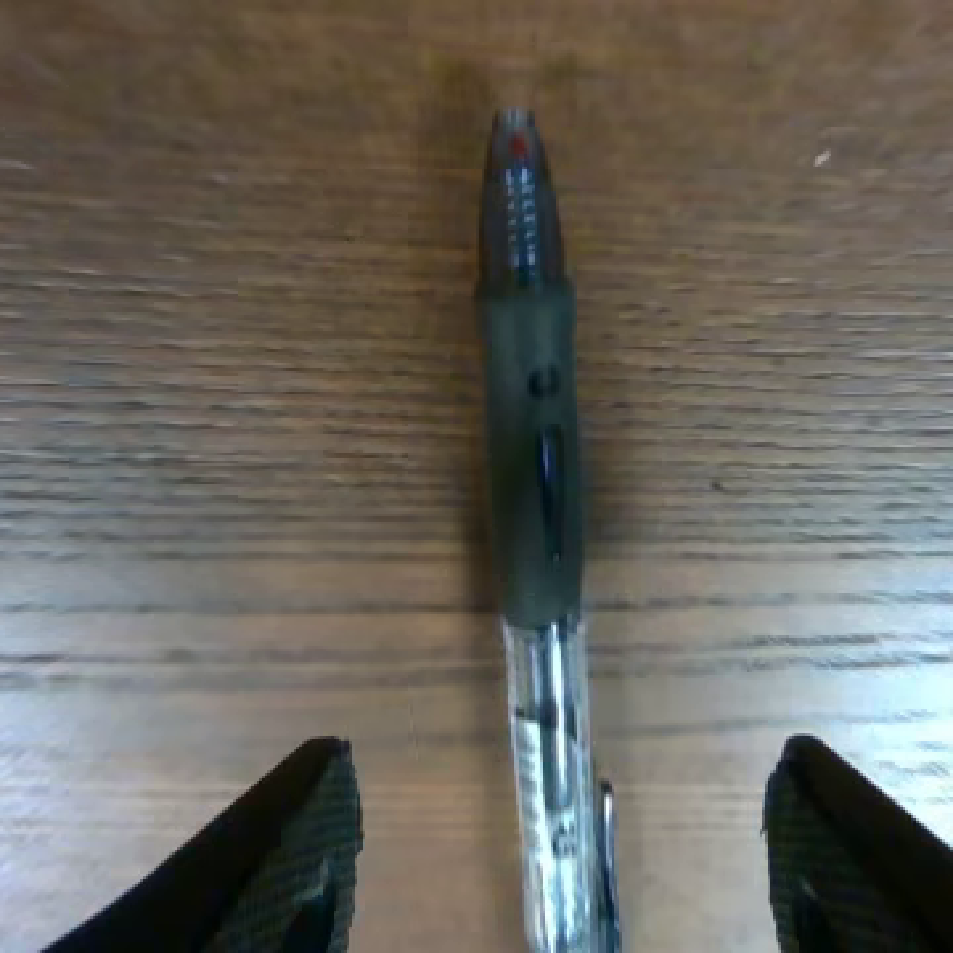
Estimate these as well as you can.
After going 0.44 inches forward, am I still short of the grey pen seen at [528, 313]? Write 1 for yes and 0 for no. 1
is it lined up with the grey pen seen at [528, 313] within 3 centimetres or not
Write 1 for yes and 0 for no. 0
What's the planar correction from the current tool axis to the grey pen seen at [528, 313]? 0.2 inches to the left, 1.8 inches up
